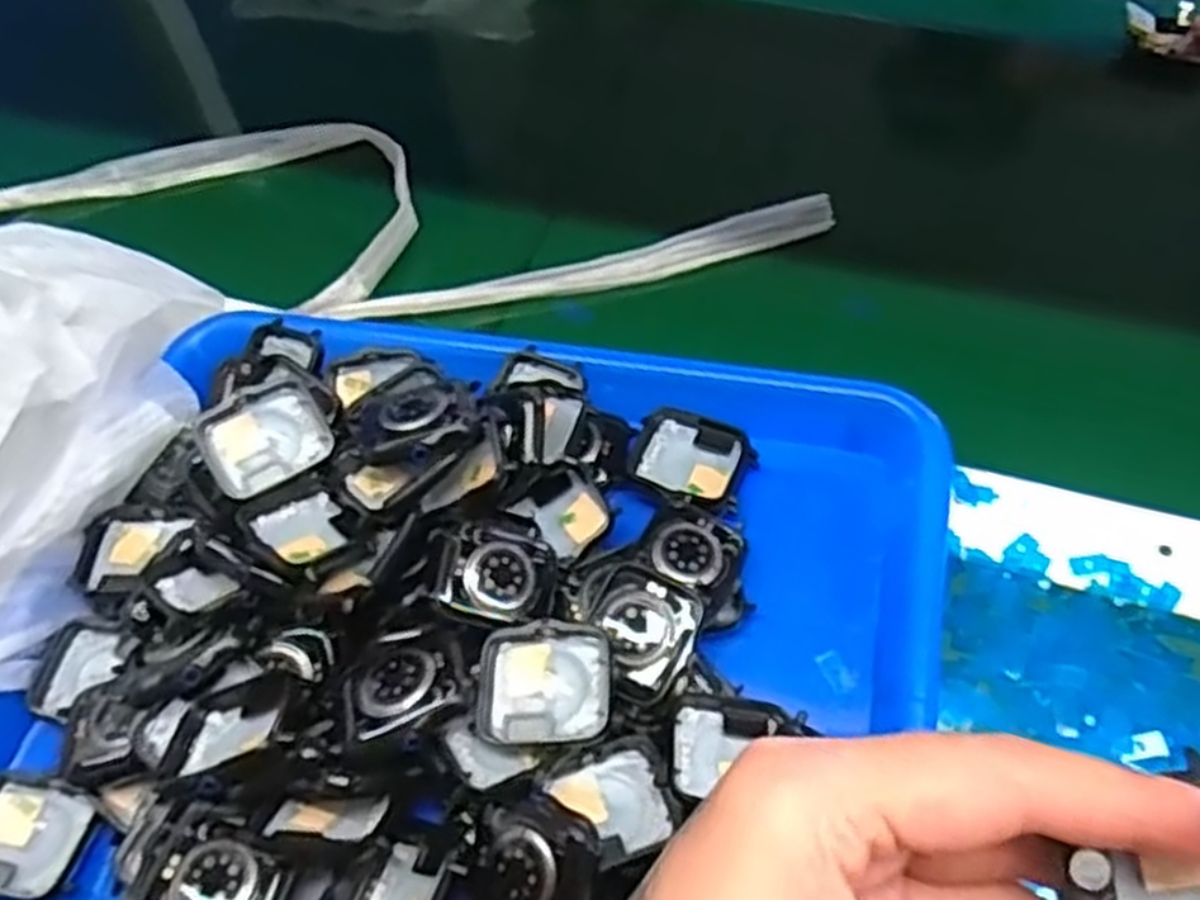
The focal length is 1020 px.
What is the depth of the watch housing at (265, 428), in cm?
38.3
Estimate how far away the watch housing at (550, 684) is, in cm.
33.0
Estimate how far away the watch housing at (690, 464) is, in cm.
40.8
